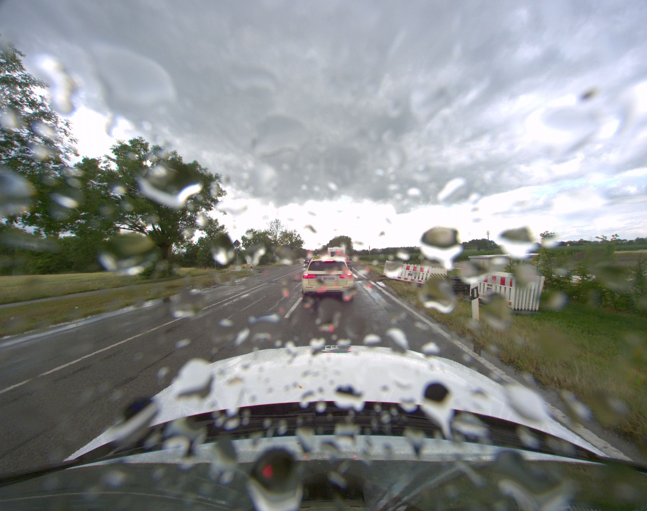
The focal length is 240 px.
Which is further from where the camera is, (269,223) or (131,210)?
(269,223)

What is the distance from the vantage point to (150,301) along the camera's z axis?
33.6 ft

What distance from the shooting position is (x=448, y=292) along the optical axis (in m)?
10.3

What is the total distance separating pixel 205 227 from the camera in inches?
1119

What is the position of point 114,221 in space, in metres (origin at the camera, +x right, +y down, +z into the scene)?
(-16.36, -2.49, 18.58)

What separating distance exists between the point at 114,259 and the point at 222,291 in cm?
8028

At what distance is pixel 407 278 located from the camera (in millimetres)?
13511

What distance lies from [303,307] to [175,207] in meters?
20.2

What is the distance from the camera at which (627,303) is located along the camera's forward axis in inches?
243

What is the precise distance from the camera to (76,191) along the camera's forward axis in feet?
42.7

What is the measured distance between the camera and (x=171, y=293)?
450 inches

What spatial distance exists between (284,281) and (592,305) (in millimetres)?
13036

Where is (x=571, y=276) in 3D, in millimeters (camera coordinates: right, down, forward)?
(7844, 709, 7800)

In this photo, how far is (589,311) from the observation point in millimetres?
6482

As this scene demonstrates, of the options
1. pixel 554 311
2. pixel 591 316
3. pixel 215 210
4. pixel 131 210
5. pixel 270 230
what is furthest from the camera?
pixel 270 230

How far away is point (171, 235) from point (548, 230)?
26807 millimetres

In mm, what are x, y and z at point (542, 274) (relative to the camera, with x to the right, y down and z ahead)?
(7297, 684, 8243)

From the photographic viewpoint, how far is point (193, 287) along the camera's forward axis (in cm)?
1418

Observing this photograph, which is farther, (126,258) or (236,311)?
(126,258)

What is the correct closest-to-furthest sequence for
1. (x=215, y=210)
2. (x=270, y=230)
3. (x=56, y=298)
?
(x=56, y=298) → (x=215, y=210) → (x=270, y=230)

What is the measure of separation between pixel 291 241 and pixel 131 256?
1689 inches

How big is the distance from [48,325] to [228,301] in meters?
4.47

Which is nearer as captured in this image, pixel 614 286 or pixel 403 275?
pixel 614 286
